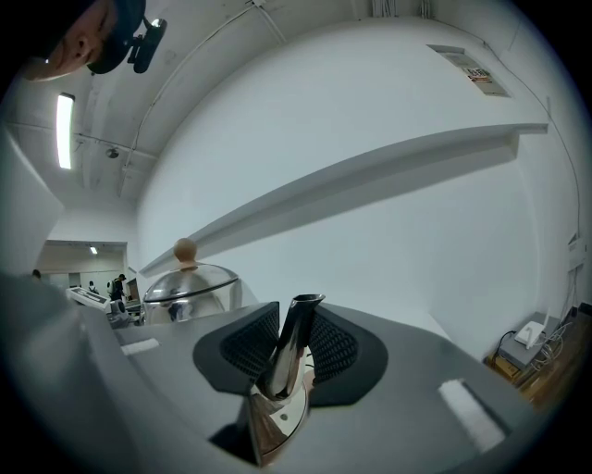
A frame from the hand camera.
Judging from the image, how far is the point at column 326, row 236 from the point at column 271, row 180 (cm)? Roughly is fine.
34 centimeters.
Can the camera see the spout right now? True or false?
True.
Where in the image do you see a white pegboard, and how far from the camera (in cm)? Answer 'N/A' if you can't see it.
N/A
